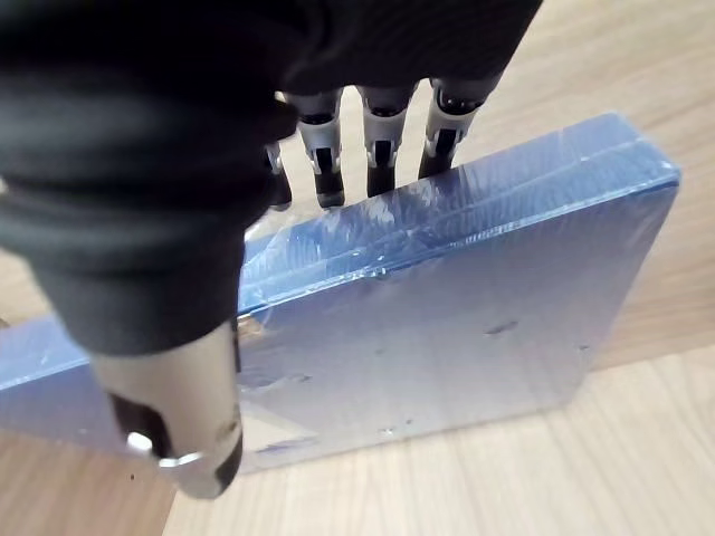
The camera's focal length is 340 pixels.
What's the distance to the blue folder located at (x=447, y=324) from the camera position in m?
Answer: Approx. 0.125 metres
Who is nearer to the camera, the surface at (x=693, y=312) or the surface at (x=546, y=147)?
Answer: The surface at (x=546, y=147)
What's the as-the-crow-flies distance from the surface at (x=85, y=471) to the blue folder located at (x=447, y=324) in m?
Answer: Approx. 0.305 metres
Could you estimate how far the surface at (x=299, y=269) is from the camera in m?
Answer: Approx. 0.110 metres
So how far away from us is the surface at (x=457, y=74) in this picture in m?
Answer: Approx. 0.062 metres
For this image, is the camera closer to the surface at (x=336, y=268) or not, when compared with the surface at (x=350, y=361)? Return a boolean.
Answer: True
